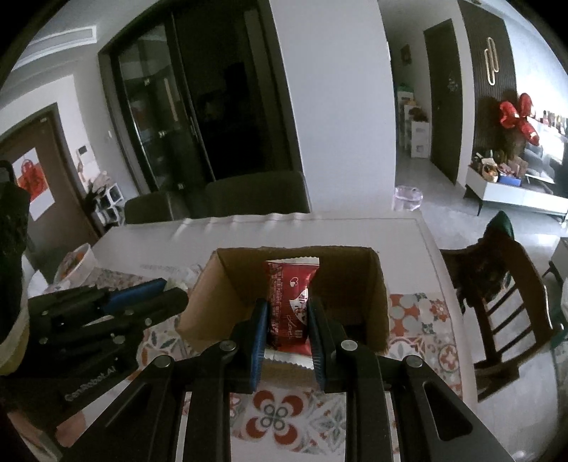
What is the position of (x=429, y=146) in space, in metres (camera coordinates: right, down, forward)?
(2.171, -1.502, 2.606)

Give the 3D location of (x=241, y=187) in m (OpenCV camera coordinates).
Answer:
(-0.152, -0.191, 0.702)

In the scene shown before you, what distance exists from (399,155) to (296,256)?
3518 millimetres

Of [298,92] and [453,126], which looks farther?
[453,126]

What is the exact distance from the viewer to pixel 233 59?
1068mm

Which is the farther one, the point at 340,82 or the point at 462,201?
the point at 462,201

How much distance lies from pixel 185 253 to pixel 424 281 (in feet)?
2.053

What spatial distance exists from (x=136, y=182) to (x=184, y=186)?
1.695ft

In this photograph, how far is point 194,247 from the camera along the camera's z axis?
0.618 metres

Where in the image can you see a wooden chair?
[503,305]

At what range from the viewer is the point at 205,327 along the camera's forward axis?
0.911ft

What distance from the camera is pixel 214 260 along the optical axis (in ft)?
1.035

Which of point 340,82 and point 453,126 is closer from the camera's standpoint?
point 340,82

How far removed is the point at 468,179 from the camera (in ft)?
5.378

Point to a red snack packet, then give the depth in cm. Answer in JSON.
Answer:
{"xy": [291, 298], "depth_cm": 11.6}

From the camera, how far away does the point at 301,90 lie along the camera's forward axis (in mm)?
1011

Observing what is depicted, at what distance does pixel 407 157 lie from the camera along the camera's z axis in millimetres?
2858

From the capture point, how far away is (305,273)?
4.85 inches

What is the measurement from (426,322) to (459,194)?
244.6cm
